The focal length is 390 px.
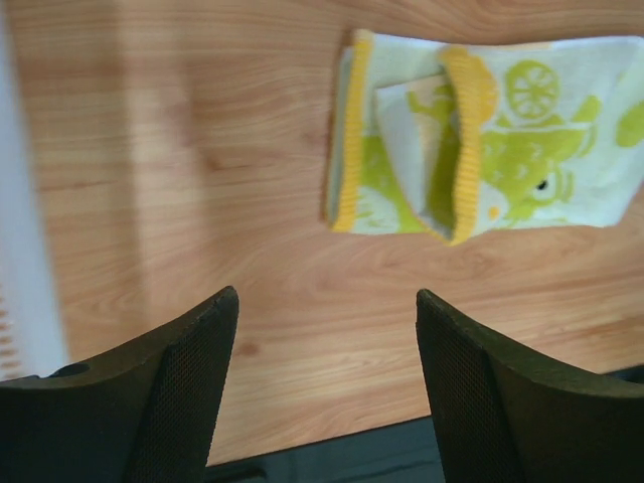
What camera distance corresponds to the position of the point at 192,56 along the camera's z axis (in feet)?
0.70

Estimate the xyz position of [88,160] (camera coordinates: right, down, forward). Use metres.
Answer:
(-0.136, -0.047, 0.220)

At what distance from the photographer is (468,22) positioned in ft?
0.80

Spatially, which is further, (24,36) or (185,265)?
(185,265)

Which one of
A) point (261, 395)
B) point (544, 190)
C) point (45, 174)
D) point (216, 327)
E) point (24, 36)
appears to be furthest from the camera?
point (261, 395)

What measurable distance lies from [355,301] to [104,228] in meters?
0.18

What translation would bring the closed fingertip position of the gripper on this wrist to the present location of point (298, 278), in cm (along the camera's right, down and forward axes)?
(-2.1, 0.4, 13.5)

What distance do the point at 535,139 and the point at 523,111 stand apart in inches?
0.77

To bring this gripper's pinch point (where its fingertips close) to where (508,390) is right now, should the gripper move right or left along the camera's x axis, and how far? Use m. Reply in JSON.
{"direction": "right", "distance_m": 0.034}

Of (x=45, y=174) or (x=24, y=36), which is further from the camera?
(x=45, y=174)

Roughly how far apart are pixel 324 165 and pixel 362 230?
51 millimetres

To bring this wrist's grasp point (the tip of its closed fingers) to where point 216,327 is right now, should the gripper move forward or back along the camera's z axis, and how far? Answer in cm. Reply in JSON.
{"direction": "back", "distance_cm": 3.1}

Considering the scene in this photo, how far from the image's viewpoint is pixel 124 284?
25.3cm

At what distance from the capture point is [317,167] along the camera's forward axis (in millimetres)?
256

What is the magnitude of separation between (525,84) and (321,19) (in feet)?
0.44

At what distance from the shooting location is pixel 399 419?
373 millimetres

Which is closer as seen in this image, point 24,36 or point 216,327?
point 216,327

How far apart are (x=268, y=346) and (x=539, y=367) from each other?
245mm

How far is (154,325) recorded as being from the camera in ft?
0.89

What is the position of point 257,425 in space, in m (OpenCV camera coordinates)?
(-0.061, 0.153, 0.330)

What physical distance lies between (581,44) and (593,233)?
170 millimetres

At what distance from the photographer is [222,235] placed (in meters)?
0.26

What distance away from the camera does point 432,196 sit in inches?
9.25

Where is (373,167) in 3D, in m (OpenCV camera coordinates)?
(0.030, -0.051, 0.259)

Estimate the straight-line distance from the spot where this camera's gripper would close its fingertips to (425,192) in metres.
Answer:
0.12

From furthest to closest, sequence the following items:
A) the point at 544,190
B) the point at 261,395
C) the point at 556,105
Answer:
the point at 261,395 → the point at 544,190 → the point at 556,105

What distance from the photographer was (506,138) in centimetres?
23.8
